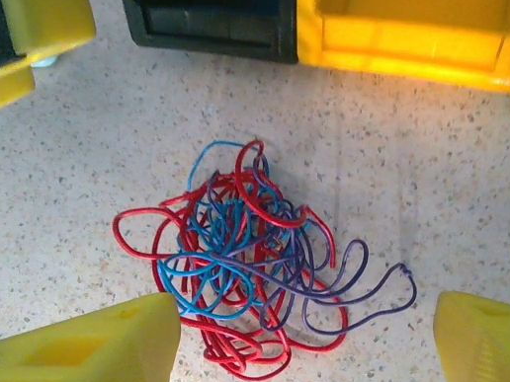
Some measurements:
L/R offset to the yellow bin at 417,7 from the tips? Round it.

0.07 m right, more or less.

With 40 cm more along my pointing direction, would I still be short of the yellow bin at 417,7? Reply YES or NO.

NO

